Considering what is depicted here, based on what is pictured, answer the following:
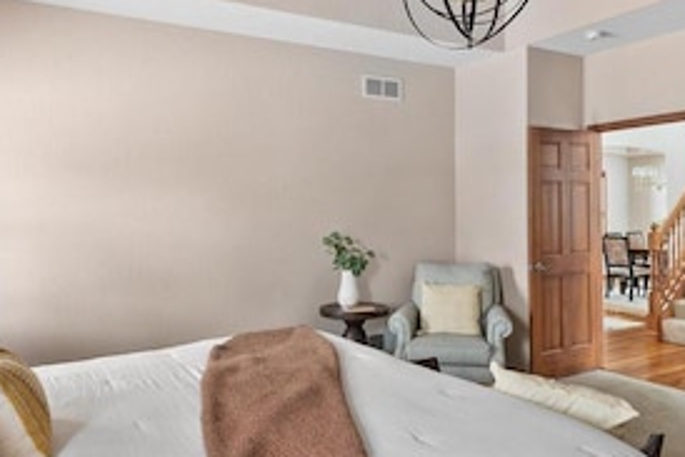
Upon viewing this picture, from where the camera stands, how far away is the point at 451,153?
5201mm

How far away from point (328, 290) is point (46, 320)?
192 centimetres

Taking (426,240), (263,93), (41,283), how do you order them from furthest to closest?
(426,240) → (263,93) → (41,283)

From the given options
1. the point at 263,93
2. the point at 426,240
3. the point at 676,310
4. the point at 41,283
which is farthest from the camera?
the point at 676,310

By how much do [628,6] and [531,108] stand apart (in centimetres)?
105

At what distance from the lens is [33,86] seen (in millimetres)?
3576

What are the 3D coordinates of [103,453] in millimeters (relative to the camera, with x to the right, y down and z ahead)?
(-612, 577, 1594)

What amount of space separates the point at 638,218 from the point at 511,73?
762cm

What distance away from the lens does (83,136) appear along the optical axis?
371 cm

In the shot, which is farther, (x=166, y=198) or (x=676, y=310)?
(x=676, y=310)

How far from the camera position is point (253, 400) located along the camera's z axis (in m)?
1.93

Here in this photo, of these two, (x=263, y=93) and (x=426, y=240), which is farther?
(x=426, y=240)

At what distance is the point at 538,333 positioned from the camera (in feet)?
15.5

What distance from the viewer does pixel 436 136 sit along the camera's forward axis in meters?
5.11

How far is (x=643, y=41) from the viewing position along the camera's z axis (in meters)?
4.49

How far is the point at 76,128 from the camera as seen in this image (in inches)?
145

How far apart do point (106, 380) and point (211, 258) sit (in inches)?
77.2

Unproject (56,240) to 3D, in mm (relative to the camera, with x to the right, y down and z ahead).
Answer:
(-1700, 69, 3657)

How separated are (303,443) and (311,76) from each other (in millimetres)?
3357

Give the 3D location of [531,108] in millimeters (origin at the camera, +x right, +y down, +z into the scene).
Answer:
(1464, -932, 4629)

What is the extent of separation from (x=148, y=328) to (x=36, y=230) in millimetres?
907

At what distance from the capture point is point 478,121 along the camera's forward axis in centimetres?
502

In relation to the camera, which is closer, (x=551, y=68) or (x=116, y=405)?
(x=116, y=405)
